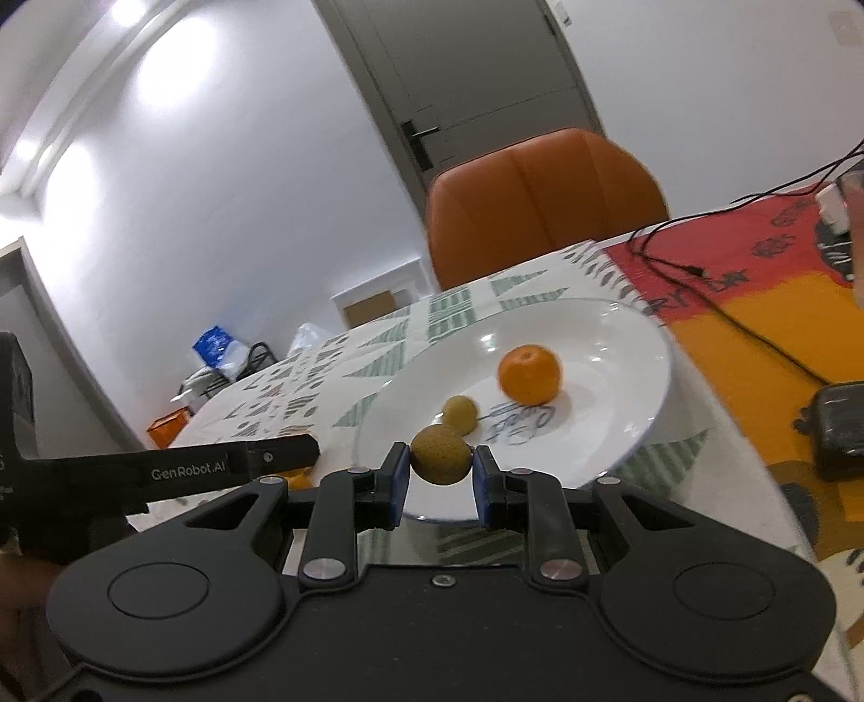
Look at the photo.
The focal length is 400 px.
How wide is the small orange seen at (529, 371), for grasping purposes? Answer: I'd say 4.3 cm.
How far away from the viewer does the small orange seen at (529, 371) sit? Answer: I'd estimate 25.6 cm.
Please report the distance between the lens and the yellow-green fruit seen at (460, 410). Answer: It's roughly 26.8 cm from the lens.
